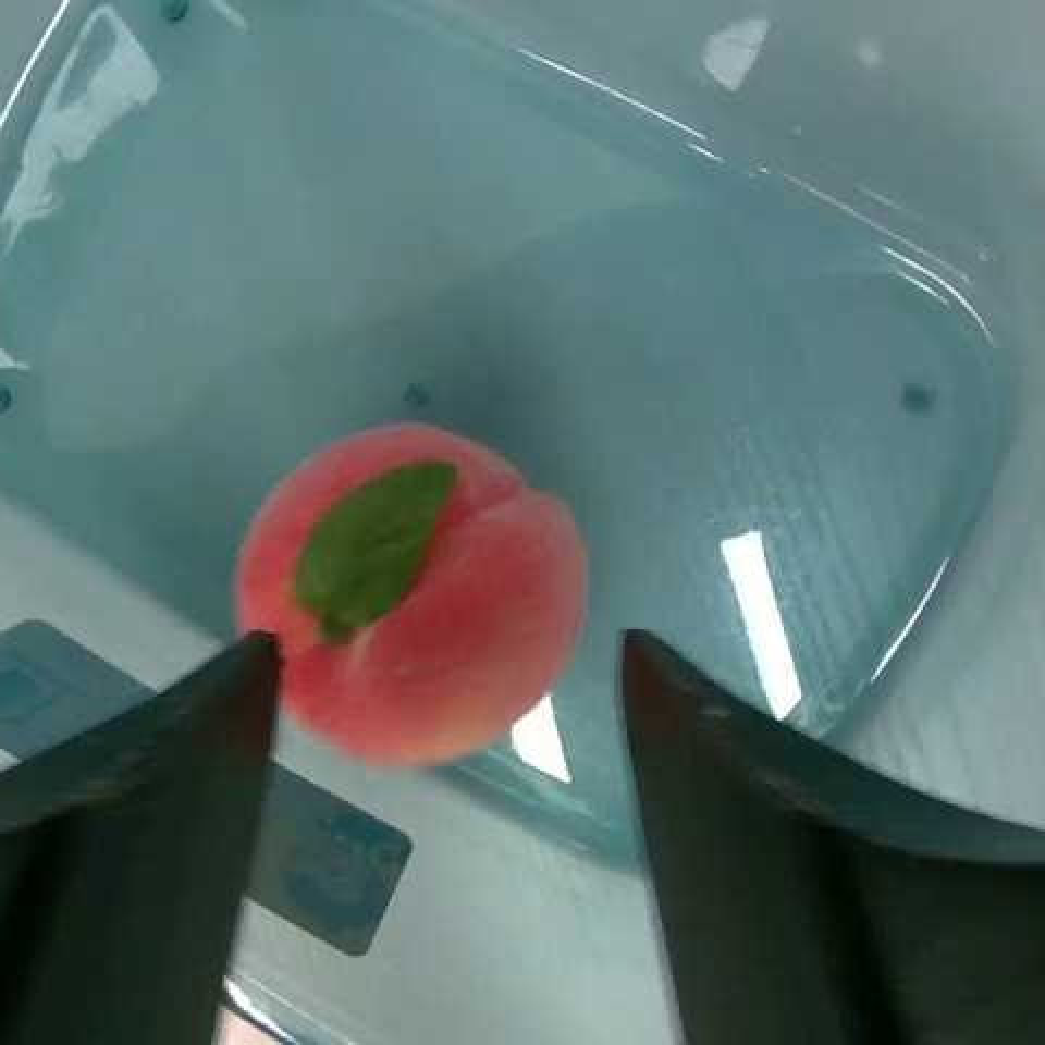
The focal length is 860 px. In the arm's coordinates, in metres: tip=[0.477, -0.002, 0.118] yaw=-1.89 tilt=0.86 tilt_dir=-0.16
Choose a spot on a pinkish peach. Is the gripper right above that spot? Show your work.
Pinkish peach: at (414, 593)
Spot straight below the gripper: (456, 639)
Error right in the image ≈ -0.008 m
Error up in the image ≈ 0.009 m
Image right, in the arm's axes = (cos(yaw), sin(yaw)) = (cos(-1.89), sin(-1.89)) = (-0.314, -0.949)
Image up, in the arm's axes = (-sin(yaw), cos(yaw)) = (0.949, -0.314)
Move = error right × image right + error up × image up = -0.008 × (-0.314, -0.949) + 0.009 × (0.949, -0.314) = (0.011, 0.005) m
New position = tip + move = (0.477, -0.002) + (0.011, 0.005) = (0.488, 0.003) m
Length of the move = √(0.011² + 0.005²) = 0.012 m
Lined up (within 0.02 m)? 0.012 < 0.02, so yes
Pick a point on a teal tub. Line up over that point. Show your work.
Teal tub: at (689, 327)
Spot straight below the gripper: (456, 639)
Error right in the image ≈ 0.047 m
Error up in the image ≈ 0.074 m
Image right, in the arm's axes = (cos(yaw), sin(yaw)) = (cos(-1.89), sin(-1.89)) = (-0.314, -0.949)
Image up, in the arm's axes = (-sin(yaw), cos(yaw)) = (0.949, -0.314)
Move = error right × image right + error up × image up = 0.047 × (-0.314, -0.949) + 0.074 × (0.949, -0.314) = (0.055, -0.068) m
New position = tip + move = (0.477, -0.002) + (0.055, -0.068) = (0.532, -0.070) m
Length of the move = √(0.055² + (-0.068)²) = 0.087 m
Lined up before moving (within 0.02 m)? 0.087 ≥ 0.02, so no
